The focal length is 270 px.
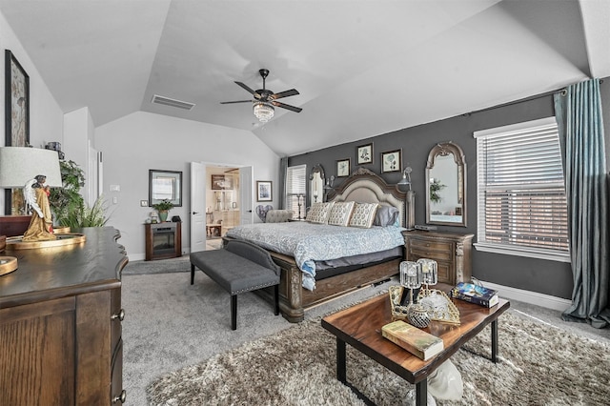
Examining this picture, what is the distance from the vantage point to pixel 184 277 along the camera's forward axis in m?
4.23

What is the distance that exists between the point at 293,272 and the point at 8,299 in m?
2.30

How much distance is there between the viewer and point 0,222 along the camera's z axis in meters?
1.45

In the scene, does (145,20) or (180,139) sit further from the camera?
(180,139)

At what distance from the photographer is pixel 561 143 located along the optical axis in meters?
2.95

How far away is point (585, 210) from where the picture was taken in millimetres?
2723

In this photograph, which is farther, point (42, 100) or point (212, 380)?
point (42, 100)

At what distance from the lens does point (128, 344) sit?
231 centimetres

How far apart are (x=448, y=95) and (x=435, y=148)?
791 mm

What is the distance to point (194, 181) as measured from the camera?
19.6ft

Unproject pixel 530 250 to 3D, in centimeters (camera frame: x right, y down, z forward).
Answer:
(273, 57, 324)

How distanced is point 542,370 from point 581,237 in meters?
1.65

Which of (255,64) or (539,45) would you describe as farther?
(255,64)

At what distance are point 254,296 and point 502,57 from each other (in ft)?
13.0

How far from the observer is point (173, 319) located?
9.15 ft

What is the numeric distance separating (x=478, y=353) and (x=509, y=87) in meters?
2.99

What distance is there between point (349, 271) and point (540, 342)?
186 cm

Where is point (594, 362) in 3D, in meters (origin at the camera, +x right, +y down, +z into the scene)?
(2.19, 1.21, 2.03)

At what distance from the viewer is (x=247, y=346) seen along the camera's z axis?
2252mm

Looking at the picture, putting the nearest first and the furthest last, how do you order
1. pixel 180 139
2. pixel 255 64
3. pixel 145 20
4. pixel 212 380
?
pixel 212 380, pixel 145 20, pixel 255 64, pixel 180 139

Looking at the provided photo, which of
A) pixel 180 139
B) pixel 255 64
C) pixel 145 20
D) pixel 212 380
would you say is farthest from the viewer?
pixel 180 139

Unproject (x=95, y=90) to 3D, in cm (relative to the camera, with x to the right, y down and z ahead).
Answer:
(-284, -154, 363)

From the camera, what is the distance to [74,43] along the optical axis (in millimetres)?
2445
